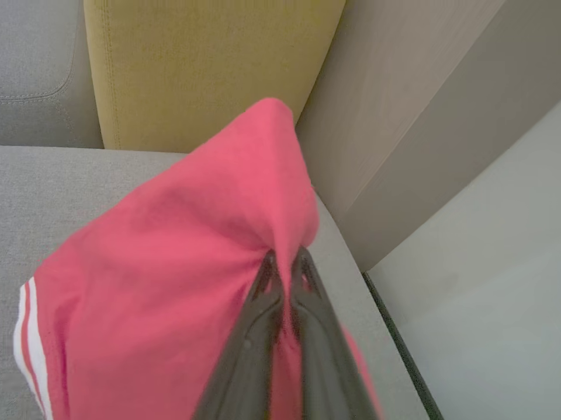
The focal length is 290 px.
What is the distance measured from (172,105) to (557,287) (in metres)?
0.556

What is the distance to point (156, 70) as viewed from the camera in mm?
361

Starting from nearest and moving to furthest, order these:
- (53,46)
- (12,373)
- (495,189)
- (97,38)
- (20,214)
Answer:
(12,373) < (20,214) < (97,38) < (495,189) < (53,46)

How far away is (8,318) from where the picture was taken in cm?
18.9

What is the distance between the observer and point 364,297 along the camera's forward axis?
33.4 cm

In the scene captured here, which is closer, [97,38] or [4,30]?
[97,38]

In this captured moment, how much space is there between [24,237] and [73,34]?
0.477 m

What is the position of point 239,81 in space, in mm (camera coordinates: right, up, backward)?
(-55, 170, -397)

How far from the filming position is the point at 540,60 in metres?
0.298

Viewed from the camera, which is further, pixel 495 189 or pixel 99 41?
pixel 495 189

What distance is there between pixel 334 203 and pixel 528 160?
0.268m

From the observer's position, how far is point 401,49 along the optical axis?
0.350m

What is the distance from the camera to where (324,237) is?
0.383 m

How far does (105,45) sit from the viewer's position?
1.128 ft

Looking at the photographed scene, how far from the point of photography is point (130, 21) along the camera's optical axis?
32.0 cm

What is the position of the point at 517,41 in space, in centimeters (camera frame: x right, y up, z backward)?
(22.8, 16.2, -27.7)

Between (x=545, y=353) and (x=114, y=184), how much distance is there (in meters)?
0.576

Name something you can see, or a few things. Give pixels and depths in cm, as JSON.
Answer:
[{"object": "yellow back cushion", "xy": [201, 70], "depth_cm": 37.3}]
